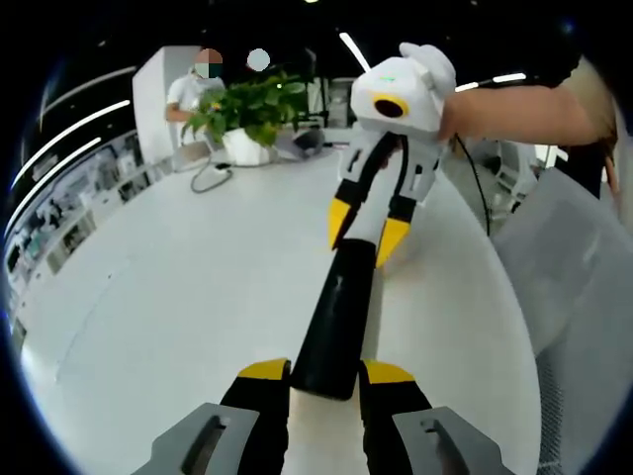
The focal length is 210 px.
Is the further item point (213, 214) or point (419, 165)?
point (213, 214)

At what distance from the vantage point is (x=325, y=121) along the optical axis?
154.0 cm

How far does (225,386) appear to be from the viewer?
0.12 m

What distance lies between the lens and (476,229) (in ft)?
0.86

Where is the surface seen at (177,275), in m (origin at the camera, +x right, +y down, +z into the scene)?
(-0.193, 0.026, 0.219)

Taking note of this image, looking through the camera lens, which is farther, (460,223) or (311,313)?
(460,223)

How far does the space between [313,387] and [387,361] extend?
0.07 metres

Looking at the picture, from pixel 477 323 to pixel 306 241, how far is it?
0.21 meters

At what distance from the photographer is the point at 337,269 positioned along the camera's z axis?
0.539 feet

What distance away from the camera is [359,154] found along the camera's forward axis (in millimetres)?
183

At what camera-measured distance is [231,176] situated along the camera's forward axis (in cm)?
51.1

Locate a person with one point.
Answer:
(188, 100)

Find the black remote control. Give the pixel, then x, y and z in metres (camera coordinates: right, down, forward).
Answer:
(333, 327), at (0.004, 0.044, 0.124)

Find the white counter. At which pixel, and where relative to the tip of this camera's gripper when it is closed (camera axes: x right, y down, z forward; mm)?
(178, 287), offset (-176, -11, 80)

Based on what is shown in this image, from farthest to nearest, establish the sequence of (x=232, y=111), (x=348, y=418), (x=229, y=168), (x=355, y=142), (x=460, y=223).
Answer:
(x=229, y=168), (x=232, y=111), (x=460, y=223), (x=355, y=142), (x=348, y=418)

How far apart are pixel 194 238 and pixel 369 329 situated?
0.28 m

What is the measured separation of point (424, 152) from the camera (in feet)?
0.52

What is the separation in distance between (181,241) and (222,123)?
0.33m

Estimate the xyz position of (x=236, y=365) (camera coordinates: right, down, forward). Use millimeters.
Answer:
(-71, 87, 138)

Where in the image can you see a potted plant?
(251, 114)

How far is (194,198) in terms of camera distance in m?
0.42
